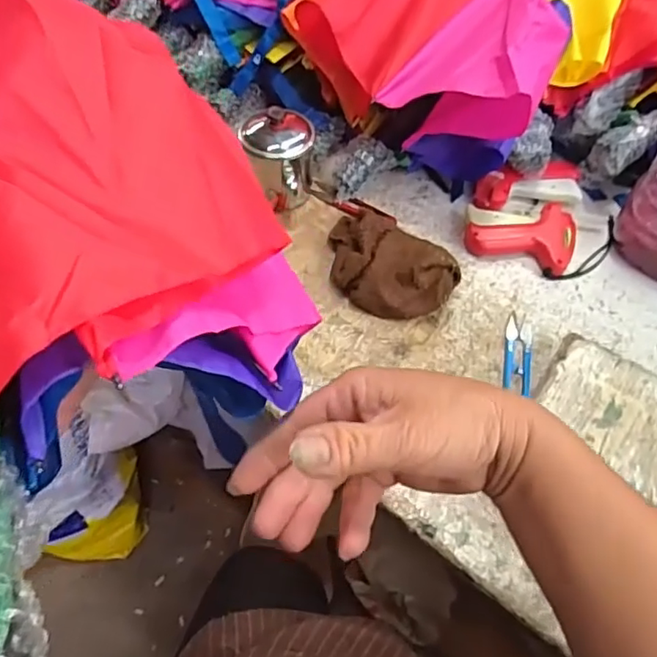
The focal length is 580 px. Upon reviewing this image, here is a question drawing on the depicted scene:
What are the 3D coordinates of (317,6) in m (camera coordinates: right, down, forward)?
(-0.012, -0.353, 0.630)

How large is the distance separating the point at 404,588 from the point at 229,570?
49.1 cm

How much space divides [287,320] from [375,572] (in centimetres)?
87.1

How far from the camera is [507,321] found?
60.3cm

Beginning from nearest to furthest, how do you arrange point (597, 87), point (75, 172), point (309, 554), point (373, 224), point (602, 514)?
point (75, 172), point (602, 514), point (373, 224), point (597, 87), point (309, 554)

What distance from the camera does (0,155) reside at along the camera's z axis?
224 millimetres

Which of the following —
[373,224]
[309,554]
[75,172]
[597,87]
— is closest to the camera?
[75,172]

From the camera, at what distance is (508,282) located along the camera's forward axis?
24.99 inches

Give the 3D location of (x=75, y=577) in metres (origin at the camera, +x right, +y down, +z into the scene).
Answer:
(-0.515, 0.506, 1.171)

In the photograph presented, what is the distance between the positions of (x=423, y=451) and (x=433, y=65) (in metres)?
0.47

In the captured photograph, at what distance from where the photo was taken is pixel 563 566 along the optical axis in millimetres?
266

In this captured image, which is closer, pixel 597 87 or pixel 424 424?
pixel 424 424

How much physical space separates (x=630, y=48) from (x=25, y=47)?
663mm

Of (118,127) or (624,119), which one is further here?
(624,119)

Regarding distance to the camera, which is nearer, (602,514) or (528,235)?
(602,514)

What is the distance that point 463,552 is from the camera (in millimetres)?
464

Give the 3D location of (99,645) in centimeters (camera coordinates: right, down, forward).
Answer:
(-44.7, 61.9, 112.4)

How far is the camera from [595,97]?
0.68 metres

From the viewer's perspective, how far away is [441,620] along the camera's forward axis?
3.340ft

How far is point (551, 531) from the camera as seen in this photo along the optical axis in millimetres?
266

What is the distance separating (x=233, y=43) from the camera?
73.0cm

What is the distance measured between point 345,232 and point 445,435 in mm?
417

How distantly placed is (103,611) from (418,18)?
1.18m
